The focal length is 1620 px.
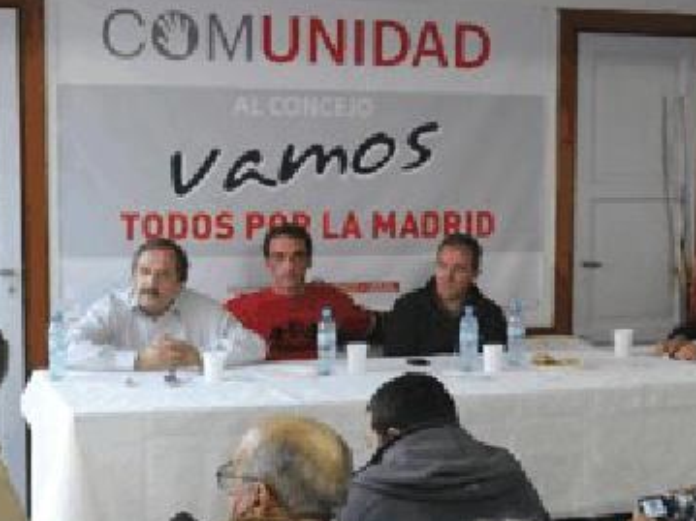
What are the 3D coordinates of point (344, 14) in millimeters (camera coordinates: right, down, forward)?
(-14, -987, 6565)

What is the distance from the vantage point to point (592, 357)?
5.32 meters

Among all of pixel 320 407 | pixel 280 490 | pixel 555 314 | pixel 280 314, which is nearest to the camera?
pixel 280 490

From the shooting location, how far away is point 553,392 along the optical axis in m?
4.65

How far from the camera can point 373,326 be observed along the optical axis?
20.2 ft

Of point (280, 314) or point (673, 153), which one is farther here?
point (673, 153)

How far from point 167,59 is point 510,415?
2420 millimetres

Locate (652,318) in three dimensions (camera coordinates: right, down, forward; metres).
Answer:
(1.36, 0.26, 7.20)

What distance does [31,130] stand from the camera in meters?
6.23

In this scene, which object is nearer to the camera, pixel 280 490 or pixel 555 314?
pixel 280 490

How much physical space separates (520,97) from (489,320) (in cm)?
136

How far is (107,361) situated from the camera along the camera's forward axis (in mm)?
4808

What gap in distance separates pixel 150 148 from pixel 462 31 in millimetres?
1390

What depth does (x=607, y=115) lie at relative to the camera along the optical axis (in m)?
7.02

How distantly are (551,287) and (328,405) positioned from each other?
2720 millimetres

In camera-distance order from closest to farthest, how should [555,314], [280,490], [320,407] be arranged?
[280,490], [320,407], [555,314]

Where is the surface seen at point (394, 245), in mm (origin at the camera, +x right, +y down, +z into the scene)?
(193, -64, 6715)

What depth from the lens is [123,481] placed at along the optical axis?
4218mm

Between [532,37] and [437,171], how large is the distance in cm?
70

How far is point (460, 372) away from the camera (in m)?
4.93

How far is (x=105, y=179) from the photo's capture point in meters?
6.32

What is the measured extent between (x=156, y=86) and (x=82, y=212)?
22.2 inches
